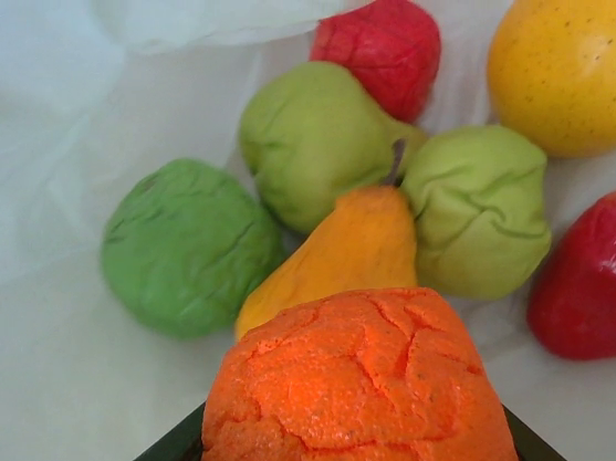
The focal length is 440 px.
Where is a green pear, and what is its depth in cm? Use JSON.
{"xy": [315, 138], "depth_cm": 16.6}
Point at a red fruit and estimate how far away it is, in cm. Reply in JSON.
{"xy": [378, 50], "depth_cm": 18.6}
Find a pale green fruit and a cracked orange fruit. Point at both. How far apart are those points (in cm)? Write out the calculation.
Pale green fruit: pixel (478, 210), depth ≈ 15.4 cm
Cracked orange fruit: pixel (359, 415), depth ≈ 6.7 cm
Gap in the image plane ≈ 6.0 cm
Depth gap = 15.4 − 6.7 = 8.7 cm
Straight-line distance = √(gap in the image plane² + depth gap²) = √(6.0² + 8.7²) = 10.6 cm
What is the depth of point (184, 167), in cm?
16.7
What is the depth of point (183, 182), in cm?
16.0
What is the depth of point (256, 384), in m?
0.074
